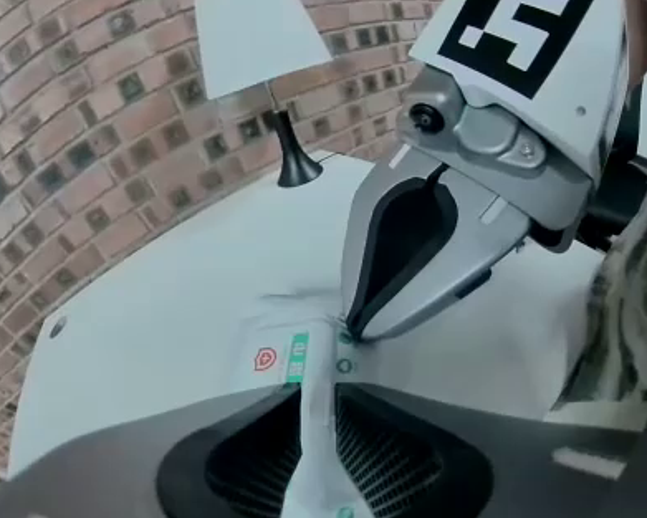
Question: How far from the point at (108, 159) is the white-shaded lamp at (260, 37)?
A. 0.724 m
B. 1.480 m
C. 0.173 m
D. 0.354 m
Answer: D

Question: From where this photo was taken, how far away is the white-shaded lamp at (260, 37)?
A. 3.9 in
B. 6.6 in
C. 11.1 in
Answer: C

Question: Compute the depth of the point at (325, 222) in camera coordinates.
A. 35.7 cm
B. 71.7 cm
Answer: A

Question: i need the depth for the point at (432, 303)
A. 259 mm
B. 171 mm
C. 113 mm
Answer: C

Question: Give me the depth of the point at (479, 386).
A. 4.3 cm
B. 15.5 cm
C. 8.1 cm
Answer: B

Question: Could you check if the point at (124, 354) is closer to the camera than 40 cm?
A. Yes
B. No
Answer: A

